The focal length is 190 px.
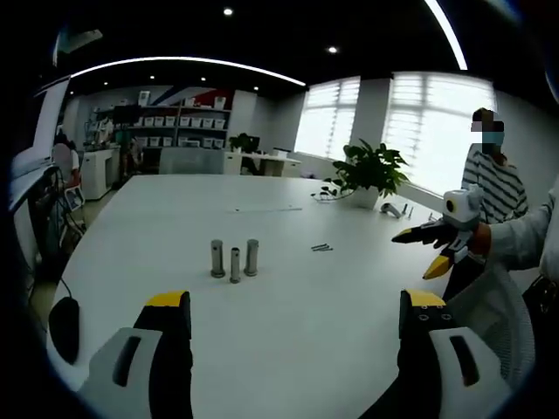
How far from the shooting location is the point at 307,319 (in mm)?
236

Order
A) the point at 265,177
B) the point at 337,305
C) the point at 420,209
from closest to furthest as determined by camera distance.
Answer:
the point at 337,305
the point at 265,177
the point at 420,209

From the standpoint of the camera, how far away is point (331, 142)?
3498 mm

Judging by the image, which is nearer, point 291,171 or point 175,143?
point 291,171

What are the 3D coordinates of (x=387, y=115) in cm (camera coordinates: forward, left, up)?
(234.0, -150.1, 153.8)

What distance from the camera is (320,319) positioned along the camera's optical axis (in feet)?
0.782

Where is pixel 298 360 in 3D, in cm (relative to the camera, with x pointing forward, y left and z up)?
(16.8, -0.7, -17.7)

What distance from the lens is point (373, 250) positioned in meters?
0.484

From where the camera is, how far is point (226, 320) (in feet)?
0.675

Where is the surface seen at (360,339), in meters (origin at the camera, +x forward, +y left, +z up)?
(0.206, -0.098, -0.181)

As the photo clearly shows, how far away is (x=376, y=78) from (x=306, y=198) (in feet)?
9.975

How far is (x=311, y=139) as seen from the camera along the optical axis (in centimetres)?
399.8

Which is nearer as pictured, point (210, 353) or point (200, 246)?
point (210, 353)

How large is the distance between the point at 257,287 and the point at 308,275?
106 mm

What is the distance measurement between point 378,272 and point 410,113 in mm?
2786

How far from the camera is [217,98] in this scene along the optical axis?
13.599ft

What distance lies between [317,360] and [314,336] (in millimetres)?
40

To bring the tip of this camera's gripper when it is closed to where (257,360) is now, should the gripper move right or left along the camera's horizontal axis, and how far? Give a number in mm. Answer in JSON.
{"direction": "left", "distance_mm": 44}

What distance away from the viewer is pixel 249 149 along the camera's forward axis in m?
3.551

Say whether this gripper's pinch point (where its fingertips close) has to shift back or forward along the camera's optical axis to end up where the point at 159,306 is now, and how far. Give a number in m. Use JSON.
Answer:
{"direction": "back", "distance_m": 0.045}

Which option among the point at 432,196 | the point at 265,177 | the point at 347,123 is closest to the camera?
the point at 265,177

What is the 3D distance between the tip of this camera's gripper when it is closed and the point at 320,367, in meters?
0.138

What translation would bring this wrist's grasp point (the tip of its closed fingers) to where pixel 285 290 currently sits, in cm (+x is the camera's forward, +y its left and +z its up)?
(17.4, 1.5, -7.1)

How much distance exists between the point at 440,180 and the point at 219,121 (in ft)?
17.298

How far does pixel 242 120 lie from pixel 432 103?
490.3 cm

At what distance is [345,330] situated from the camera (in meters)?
0.222

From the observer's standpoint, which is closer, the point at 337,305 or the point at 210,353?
the point at 210,353
